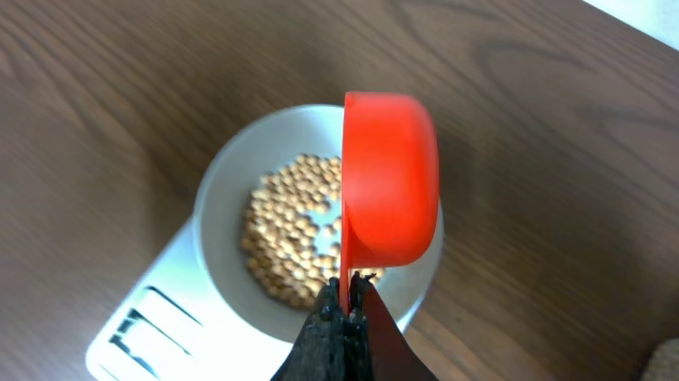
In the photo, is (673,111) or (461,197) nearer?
(461,197)

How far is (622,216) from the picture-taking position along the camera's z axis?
0.875ft

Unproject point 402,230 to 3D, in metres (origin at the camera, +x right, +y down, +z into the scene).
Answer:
(0.017, 0.011, 0.096)

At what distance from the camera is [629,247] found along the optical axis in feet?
0.854

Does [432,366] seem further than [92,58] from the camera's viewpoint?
No

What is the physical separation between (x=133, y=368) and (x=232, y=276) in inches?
3.95

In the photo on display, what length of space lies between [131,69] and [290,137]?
0.576 feet

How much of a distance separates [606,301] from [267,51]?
1.055 feet

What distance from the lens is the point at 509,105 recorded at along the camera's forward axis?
0.941 feet

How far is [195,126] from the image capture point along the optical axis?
0.877ft

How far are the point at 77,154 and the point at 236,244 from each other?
163 mm

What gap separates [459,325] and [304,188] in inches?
5.66

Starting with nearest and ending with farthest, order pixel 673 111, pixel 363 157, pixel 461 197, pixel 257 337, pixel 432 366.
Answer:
1. pixel 363 157
2. pixel 257 337
3. pixel 432 366
4. pixel 461 197
5. pixel 673 111

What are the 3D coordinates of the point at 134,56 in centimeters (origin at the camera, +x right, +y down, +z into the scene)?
(-16.8, -11.0, 28.1)

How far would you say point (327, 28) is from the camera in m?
0.297

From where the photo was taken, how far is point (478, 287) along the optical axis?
247 mm

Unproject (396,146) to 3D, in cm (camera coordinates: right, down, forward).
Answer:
(1.6, -1.2, 9.7)

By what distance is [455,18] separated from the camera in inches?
12.08

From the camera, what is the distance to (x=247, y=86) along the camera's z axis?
0.914ft

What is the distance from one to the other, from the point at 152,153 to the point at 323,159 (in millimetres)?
139

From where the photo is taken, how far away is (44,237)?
241 millimetres

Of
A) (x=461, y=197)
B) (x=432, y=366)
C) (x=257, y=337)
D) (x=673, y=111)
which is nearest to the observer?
(x=257, y=337)

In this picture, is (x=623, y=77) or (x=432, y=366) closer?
(x=432, y=366)
